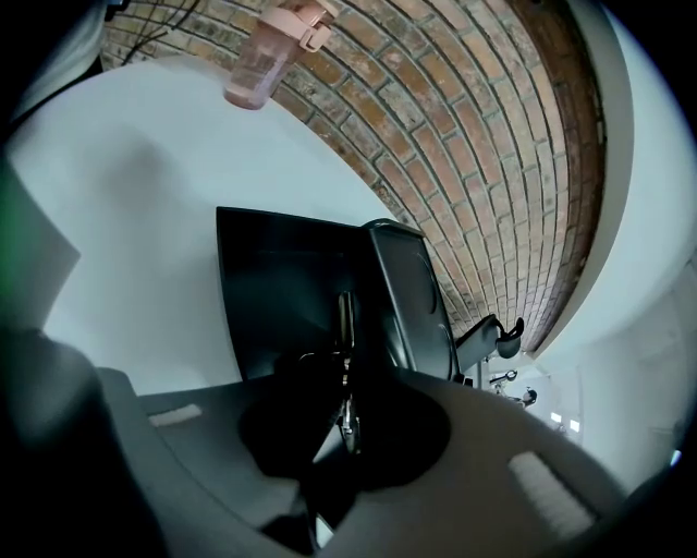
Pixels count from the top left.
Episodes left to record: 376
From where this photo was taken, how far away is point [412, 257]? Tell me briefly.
Around 198 millimetres.
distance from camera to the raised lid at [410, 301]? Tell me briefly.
Maybe 160 millimetres.
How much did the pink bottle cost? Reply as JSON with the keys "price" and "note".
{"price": null, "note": "The photo can't show what the bottle cost."}
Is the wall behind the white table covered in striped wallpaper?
No, the wall is made of brick.
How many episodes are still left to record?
376 episodes
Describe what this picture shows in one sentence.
A wide, fisheye view from a gripper shows an open black box on a white table, with a pink bottle near a brick wall.
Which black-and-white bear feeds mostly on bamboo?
The giant panda
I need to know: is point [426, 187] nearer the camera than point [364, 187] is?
no
